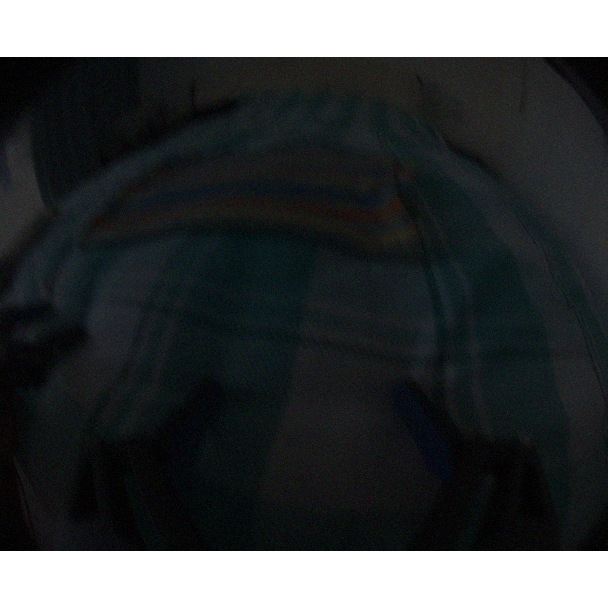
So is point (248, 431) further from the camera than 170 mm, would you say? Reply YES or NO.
NO.
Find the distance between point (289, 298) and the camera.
117 mm.
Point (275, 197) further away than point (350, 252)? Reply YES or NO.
YES.
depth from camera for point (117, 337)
About 99 mm.
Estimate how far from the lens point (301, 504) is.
I'd say 62 mm.
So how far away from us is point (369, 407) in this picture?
About 85 mm.
